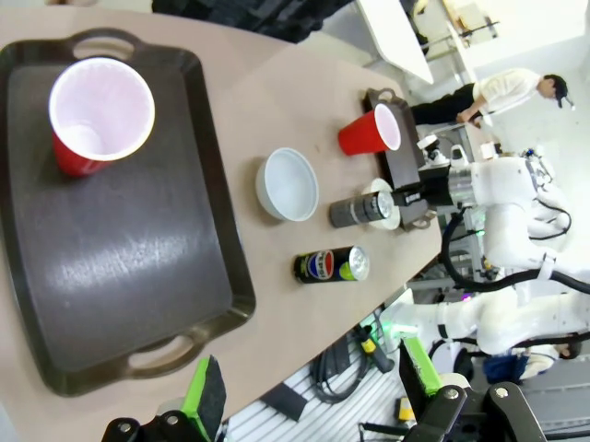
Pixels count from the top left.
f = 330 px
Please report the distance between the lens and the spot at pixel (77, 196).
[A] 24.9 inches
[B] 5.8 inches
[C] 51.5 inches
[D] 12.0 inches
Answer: D
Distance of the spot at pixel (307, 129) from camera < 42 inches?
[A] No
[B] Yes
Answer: B
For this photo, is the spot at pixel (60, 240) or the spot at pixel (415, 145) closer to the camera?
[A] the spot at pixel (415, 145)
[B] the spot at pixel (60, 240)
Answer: B
